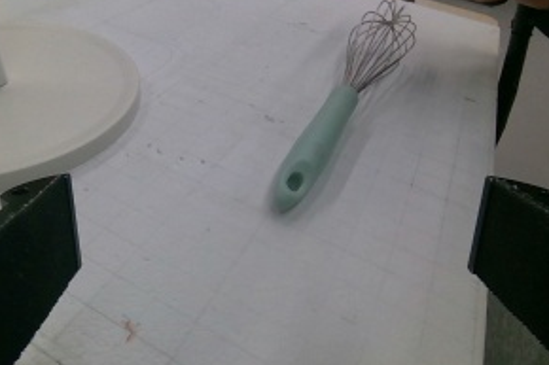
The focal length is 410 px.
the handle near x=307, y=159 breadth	2.3 centimetres.
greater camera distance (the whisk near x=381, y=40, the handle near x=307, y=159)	The whisk.
